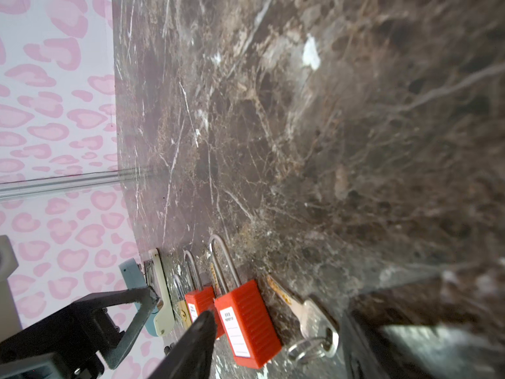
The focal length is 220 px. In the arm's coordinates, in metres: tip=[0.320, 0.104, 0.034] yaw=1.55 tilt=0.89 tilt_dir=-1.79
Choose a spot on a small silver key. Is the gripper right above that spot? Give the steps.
Small silver key: pixel (319, 326)
Spot straight below the gripper: (314, 293)
Gap right in the picture ≈ 0.004 m
Gap up in the picture ≈ -0.016 m
Picture right, in the arm's axes = (cos(yaw), sin(yaw)) = (cos(1.55), sin(1.55)) = (0.021, 1.000)
Picture up, in the arm's axes = (-sin(yaw), cos(yaw)) = (-1.000, 0.021)
Move = gap right · picture right + gap up · picture up = 0.004 · (0.021, 1.000) + (-0.016) · (-1.000, 0.021) = (0.016, 0.004) m
Target = tip + move = (0.320, 0.104) + (0.016, 0.004) = (0.336, 0.108) m
Distance to move = √(0.016² + 0.004²) = 0.016 m
Lined up (within 0.02 m)? 0.016 < 0.02, so yes
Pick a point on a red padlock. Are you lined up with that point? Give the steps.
Red padlock: pixel (253, 340)
Spot straight below the gripper: (314, 293)
Gap right in the picture ≈ -0.031 m
Gap up in the picture ≈ -0.044 m
Picture right, in the arm's axes = (cos(yaw), sin(yaw)) = (cos(1.55), sin(1.55)) = (0.021, 1.000)
Picture up, in the arm's axes = (-sin(yaw), cos(yaw)) = (-1.000, 0.021)
Move = gap right · picture right + gap up · picture up = -0.031 · (0.021, 1.000) + (-0.044) · (-1.000, 0.021) = (0.043, -0.032) m
Target = tip + move = (0.320, 0.104) + (0.043, -0.032) = (0.363, 0.072) m
Distance to move = √(0.043² + (-0.032)²) = 0.054 m
Lined up (within 0.02 m)? 0.054 ≥ 0.02, so no
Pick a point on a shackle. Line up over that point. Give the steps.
Shackle: pixel (214, 238)
Spot straight below the gripper: (314, 293)
Gap right in the picture ≈ -0.113 m
Gap up in the picture ≈ -0.015 m, after correcting for the viewing angle (in raw pixels, the point is above the landing spot)
Picture right, in the arm's axes = (cos(yaw), sin(yaw)) = (cos(1.55), sin(1.55)) = (0.021, 1.000)
Picture up, in the arm's axes = (-sin(yaw), cos(yaw)) = (-1.000, 0.021)
Move = gap right · picture right + gap up · picture up = -0.113 · (0.021, 1.000) + (-0.015) · (-1.000, 0.021) = (0.013, -0.113) m
Target = tip + move = (0.320, 0.104) + (0.013, -0.113) = (0.333, -0.009) m
Distance to move = √(0.013² + (-0.113)²) = 0.114 m
Lined up already (within 0.02 m)? 0.114 ≥ 0.02, so no
